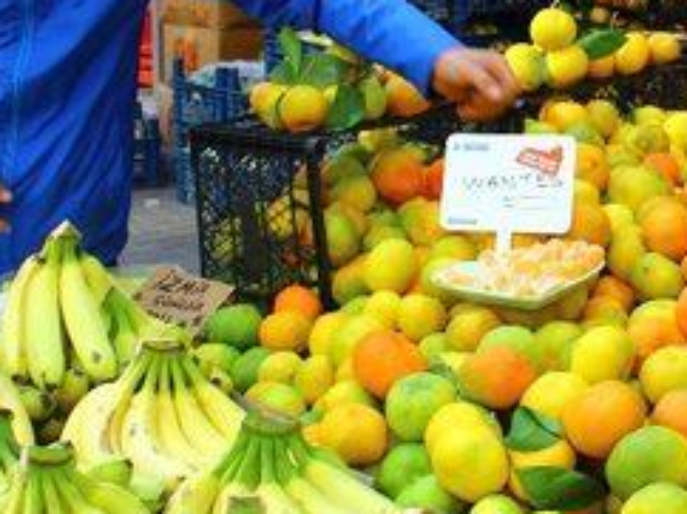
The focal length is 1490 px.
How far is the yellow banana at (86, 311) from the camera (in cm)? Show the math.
Edges: (78, 255), (97, 381)
Physical size ≈ 23.1 cm
Size in pixels = √((97 - 78)² + (381 - 255)²) = 127 px
Distance from the camera = focal length · physical size / size in pixels = 1490 · 23.1 / 127 = 271.0 cm
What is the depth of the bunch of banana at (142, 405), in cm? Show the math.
Edges: (81, 463), (196, 349)
Physical size ≈ 25.9 cm
Size in pixels = √((196 - 81)² + (463 - 349)²) = 162 px
Distance from the camera = focal length · physical size / size in pixels = 1490 · 25.9 / 162 = 238.2 cm
